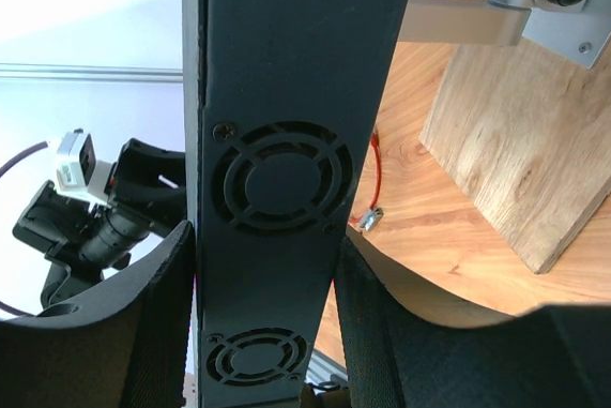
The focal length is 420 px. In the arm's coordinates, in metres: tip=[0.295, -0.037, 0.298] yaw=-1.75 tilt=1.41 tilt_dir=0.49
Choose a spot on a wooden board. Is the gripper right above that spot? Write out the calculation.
Wooden board: pixel (523, 123)
Spot straight below the gripper: right of the image
Offset right in the image ≈ -0.159 m
Offset up in the image ≈ 0.062 m
Image right, in the arm's axes = (cos(yaw), sin(yaw)) = (cos(-1.75), sin(-1.75)) = (-0.178, -0.984)
Image up, in the arm's axes = (-sin(yaw), cos(yaw)) = (0.984, -0.178)
Move = offset right × image right + offset up × image up = -0.159 × (-0.178, -0.984) + 0.062 × (0.984, -0.178) = (0.089, 0.145) m
New position = tip + move = (0.295, -0.037) + (0.089, 0.145) = (0.384, 0.108) m
Length of the move = √(0.089² + 0.145²) = 0.170 m
Lined up (within 0.02 m)? 0.170 ≥ 0.02, so no
